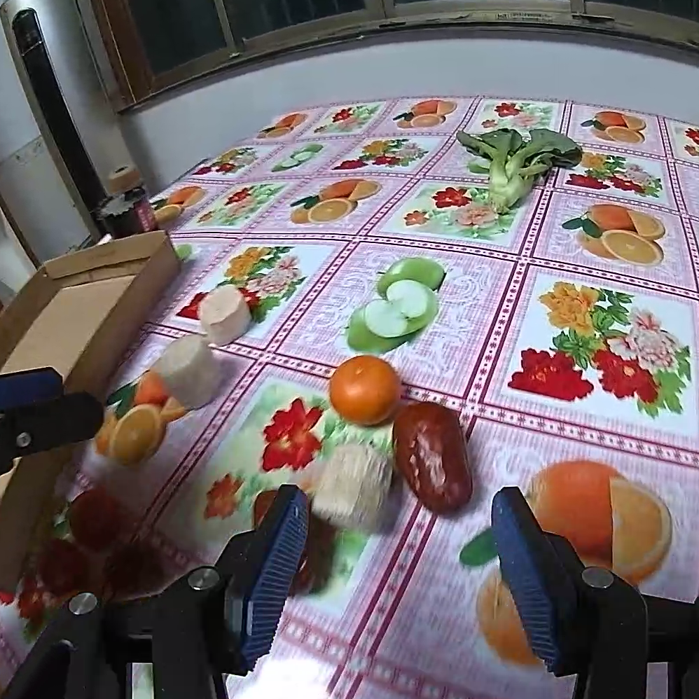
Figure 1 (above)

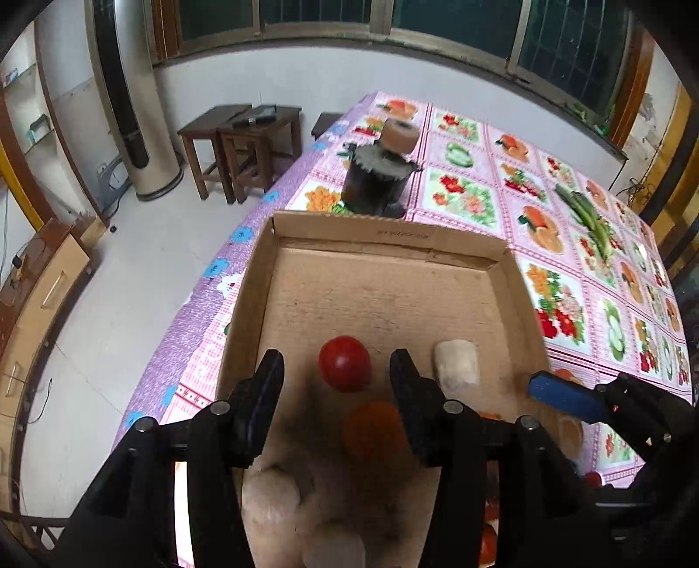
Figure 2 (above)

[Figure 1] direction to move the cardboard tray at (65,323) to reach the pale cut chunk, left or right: right
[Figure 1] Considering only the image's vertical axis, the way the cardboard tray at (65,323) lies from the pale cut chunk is up.
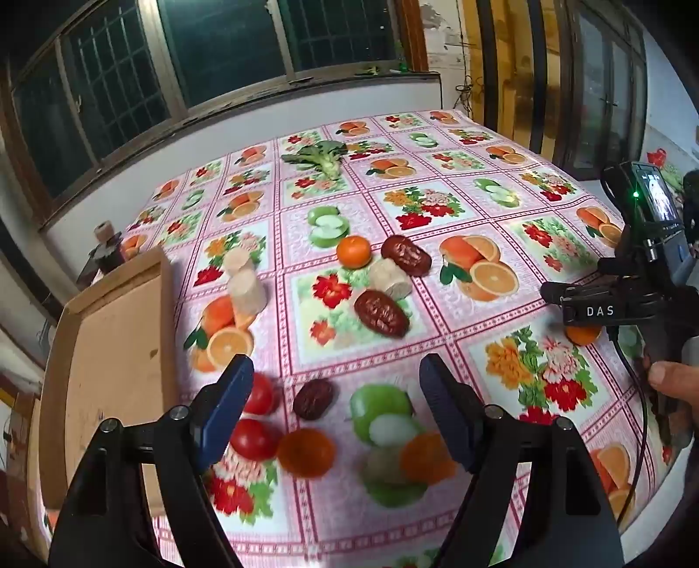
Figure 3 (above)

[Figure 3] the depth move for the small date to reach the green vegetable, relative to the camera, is farther
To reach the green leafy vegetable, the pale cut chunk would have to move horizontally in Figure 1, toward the right.
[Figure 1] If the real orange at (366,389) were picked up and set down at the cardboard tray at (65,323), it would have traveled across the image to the left.
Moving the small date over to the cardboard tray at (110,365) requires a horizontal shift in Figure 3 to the left.
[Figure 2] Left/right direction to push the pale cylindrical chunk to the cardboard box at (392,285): right.
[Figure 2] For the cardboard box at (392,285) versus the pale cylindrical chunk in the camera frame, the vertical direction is up.
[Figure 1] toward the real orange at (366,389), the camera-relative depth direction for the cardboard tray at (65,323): closer
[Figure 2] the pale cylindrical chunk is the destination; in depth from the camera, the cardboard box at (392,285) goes closer
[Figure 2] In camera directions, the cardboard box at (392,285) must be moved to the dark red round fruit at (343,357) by 1.5 inches to the left, 1.6 inches down and 2.4 inches back.
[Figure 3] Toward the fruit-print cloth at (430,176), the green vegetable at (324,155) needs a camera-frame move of 6.5 inches to the right, 2.7 inches down and 3.0 inches back.
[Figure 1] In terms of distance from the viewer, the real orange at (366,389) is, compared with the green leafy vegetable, closer.
